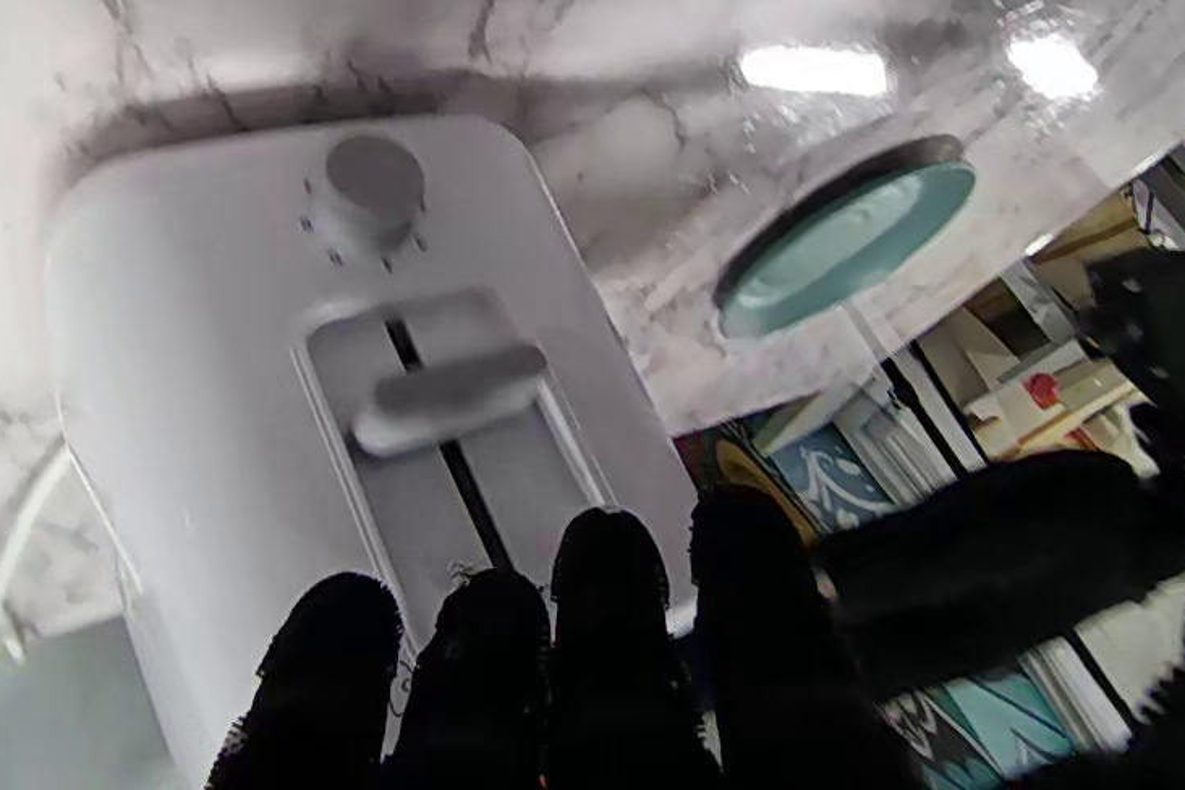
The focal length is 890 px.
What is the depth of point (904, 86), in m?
0.43
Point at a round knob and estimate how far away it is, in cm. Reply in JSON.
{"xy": [369, 165], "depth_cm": 21.5}
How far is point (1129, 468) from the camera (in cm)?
26.7
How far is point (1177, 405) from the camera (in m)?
0.26
